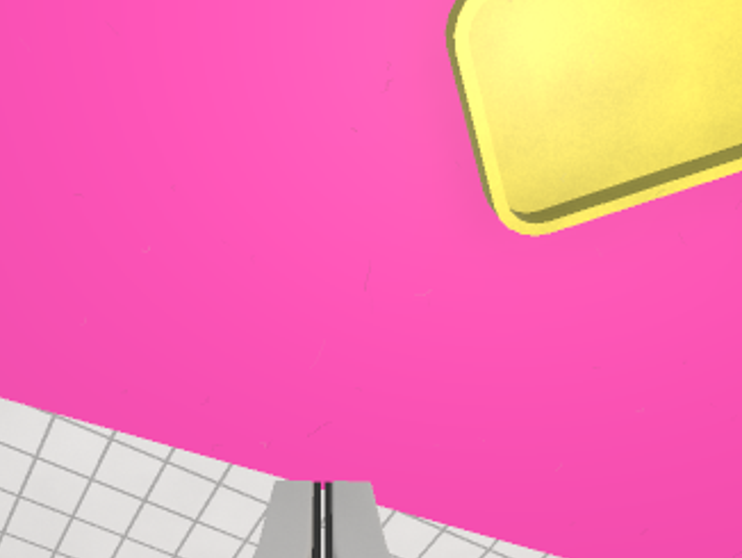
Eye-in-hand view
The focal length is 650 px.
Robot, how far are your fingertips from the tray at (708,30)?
approx. 14.6 cm
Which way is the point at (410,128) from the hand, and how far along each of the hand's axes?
right 2.2 cm; up 8.0 cm; forward 5.3 cm
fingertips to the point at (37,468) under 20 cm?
yep
